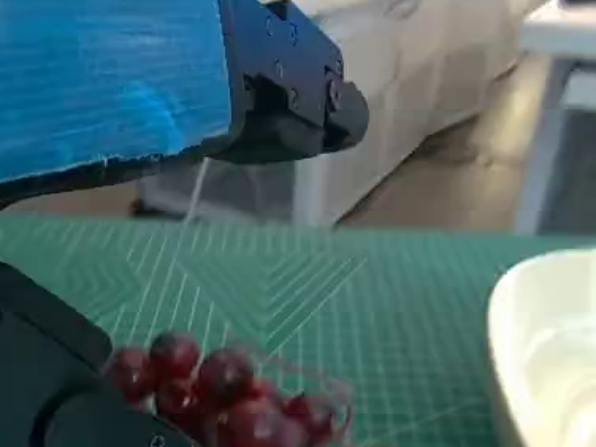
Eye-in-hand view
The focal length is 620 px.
(1) Between pixel (414,97) and pixel (387,30), what's closest to the camera? Tell me briefly.
Solution: That would be pixel (387,30).
(2) How long would a straight line from pixel (403,395) to pixel (414,97) be in meters? Tell me briefly.
Solution: I'd say 2.52 m.
(3) What's the distance from my viewpoint to pixel (481,100) in meters? Tell me briefly.
Solution: Roughly 3.74 m from the viewpoint.
(4) Please compare pixel (479,390) and pixel (200,378) and say which is nearer to the camera. Tell me briefly.
Solution: Going with pixel (200,378).
(5) Tell me which of pixel (555,165) and pixel (403,395) is more distant from the lens. Tell me briefly.
Solution: Pixel (555,165), I'd say.
